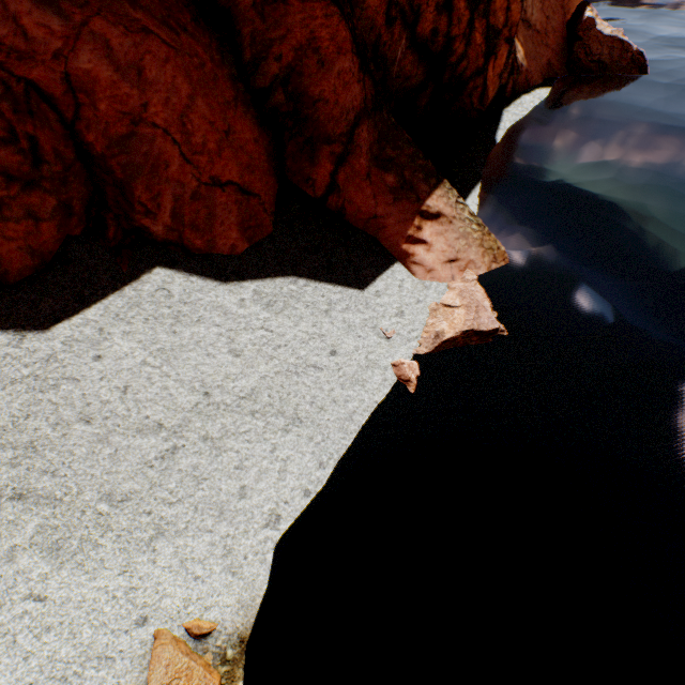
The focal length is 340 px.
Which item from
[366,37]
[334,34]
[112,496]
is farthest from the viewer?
[366,37]

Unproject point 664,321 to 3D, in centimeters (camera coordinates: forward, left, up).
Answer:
(970, -911, 59)

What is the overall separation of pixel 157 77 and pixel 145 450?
328 inches

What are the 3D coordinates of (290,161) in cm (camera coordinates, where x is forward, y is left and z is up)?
(1028, 156, 545)

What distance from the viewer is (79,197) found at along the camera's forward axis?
789 centimetres

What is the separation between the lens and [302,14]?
31.5 feet

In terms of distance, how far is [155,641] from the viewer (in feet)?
17.3

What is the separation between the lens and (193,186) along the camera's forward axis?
333 inches

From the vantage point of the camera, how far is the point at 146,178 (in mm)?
8031

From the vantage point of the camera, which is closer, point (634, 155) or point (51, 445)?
point (51, 445)

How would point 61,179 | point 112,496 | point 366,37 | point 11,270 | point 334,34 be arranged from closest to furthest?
point 112,496
point 11,270
point 61,179
point 334,34
point 366,37

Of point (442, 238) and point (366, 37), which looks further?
point (366, 37)

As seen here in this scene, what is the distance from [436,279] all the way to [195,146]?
7.45m

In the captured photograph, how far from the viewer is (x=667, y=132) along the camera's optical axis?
55.1 feet

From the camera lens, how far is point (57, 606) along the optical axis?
5.38m

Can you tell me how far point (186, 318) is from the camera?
25.8ft

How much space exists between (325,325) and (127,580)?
20.5 ft

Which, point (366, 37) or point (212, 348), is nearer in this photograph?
point (212, 348)

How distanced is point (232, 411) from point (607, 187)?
54.1 ft

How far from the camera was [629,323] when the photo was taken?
9.67 meters

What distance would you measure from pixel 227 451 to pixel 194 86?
8844 millimetres

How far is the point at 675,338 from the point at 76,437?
573 inches

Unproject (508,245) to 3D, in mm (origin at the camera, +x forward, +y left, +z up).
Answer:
(11789, -5729, 3334)
